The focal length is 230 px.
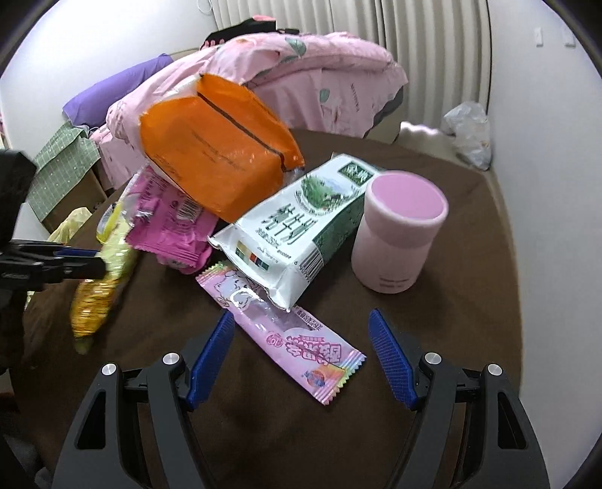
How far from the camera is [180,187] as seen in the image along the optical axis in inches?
5.99

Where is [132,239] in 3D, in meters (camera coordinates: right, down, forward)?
(-0.112, -0.009, 0.124)

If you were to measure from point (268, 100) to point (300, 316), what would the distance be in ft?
1.283

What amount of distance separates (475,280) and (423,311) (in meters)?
0.062

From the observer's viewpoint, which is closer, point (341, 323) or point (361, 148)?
point (341, 323)

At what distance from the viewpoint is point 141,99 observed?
449 mm

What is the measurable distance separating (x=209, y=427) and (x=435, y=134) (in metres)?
2.107

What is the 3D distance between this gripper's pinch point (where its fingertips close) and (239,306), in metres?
0.039

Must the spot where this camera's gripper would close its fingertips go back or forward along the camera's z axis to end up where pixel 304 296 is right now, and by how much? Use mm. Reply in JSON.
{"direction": "forward", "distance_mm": 23}

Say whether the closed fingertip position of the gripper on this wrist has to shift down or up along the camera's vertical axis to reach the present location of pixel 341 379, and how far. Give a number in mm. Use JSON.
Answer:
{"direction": "down", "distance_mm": 32}

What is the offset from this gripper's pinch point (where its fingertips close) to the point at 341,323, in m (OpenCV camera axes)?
(0.024, 0.007, 0.009)

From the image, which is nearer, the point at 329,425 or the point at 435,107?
the point at 329,425

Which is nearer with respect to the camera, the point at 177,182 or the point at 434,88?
the point at 177,182

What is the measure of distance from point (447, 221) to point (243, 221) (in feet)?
0.603

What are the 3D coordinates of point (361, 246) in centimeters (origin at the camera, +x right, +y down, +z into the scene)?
(3.8, -0.4, 14.2)

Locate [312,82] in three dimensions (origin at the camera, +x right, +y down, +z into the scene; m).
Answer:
(0.023, -0.351, 0.382)

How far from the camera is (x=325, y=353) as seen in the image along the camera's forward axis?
0.120 meters

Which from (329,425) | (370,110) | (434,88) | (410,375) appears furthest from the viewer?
(434,88)

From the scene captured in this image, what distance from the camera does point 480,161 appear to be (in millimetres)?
1066

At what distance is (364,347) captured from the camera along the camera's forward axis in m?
0.127

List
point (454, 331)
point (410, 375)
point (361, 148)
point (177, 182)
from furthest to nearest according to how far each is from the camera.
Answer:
point (361, 148) → point (177, 182) → point (454, 331) → point (410, 375)

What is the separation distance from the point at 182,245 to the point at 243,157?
88mm

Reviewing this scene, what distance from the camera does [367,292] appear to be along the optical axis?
0.151 meters

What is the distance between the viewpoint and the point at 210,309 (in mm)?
148

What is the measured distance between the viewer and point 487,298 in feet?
0.445

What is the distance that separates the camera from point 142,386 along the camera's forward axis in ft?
0.195

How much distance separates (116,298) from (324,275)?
17.8cm
